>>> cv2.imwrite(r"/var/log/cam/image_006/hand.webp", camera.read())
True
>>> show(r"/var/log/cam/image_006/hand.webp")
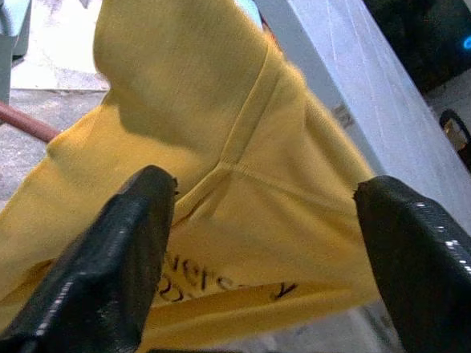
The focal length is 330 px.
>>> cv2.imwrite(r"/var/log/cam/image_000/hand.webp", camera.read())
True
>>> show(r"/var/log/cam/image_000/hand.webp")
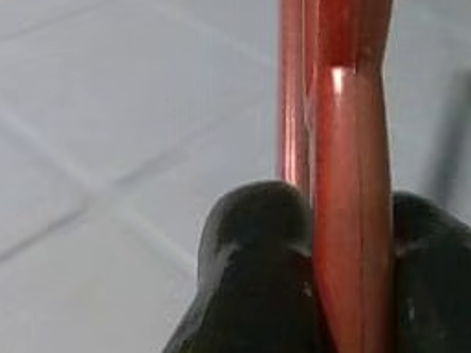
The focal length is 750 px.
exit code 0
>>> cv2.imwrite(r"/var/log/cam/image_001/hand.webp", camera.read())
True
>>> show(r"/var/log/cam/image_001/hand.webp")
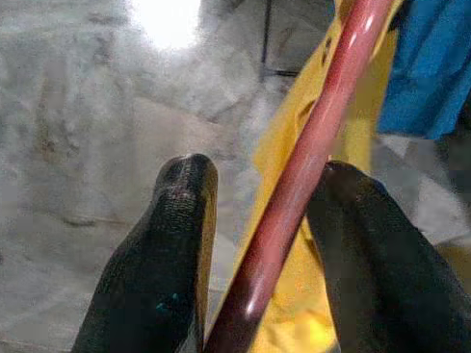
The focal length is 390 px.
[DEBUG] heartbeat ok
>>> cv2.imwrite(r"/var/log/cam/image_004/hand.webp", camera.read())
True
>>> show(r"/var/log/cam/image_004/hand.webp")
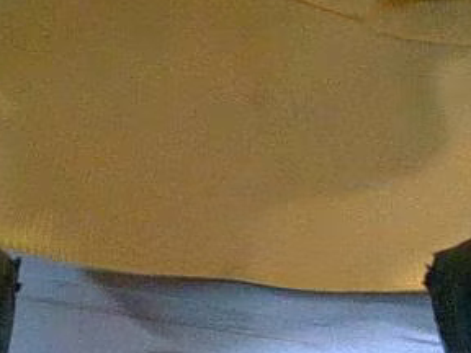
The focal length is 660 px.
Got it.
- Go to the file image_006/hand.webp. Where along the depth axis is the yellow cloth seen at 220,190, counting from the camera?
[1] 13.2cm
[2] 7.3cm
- [1]
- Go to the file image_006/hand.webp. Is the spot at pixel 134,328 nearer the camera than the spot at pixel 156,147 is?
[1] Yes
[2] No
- [1]
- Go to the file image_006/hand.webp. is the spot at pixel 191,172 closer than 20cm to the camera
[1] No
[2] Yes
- [2]
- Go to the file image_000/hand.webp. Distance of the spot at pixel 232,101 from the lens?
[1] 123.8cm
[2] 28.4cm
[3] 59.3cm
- [2]
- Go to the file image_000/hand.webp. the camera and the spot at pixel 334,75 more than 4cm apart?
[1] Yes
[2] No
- [1]
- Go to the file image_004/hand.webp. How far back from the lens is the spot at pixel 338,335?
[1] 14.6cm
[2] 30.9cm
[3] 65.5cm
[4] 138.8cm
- [1]
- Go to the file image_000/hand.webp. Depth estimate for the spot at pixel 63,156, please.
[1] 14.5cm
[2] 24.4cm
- [2]
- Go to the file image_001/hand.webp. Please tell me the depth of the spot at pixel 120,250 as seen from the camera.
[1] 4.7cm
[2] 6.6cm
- [2]
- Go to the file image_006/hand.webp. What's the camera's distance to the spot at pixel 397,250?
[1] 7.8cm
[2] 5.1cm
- [1]
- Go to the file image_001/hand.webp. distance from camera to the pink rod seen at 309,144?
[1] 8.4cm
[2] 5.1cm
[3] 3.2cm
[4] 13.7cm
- [1]
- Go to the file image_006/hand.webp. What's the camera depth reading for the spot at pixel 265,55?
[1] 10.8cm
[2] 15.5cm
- [1]
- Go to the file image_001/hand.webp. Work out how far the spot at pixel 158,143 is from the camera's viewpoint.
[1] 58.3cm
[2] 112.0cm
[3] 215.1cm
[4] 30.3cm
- [2]
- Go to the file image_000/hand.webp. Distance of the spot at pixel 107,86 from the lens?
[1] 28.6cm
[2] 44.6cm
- [1]
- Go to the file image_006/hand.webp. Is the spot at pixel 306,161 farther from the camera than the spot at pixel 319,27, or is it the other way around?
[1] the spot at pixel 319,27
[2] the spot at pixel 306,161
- [1]
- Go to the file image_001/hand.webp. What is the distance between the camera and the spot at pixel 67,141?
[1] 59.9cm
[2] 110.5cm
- [2]
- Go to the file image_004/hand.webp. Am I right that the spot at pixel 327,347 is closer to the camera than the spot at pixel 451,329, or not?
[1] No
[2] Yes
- [1]
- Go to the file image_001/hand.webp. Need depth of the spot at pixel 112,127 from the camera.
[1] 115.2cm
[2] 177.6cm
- [1]
